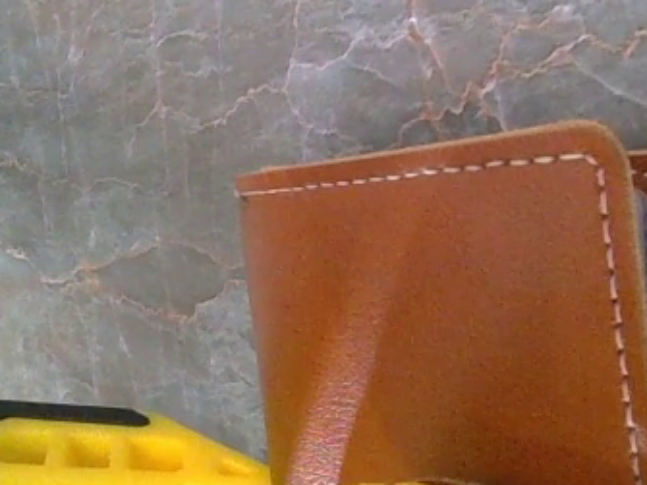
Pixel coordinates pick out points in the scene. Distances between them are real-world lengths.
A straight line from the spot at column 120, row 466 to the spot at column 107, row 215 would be 7 centimeters long.
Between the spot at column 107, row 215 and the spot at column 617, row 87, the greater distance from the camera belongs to the spot at column 107, row 215.
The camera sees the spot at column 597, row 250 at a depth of 8 centimeters.
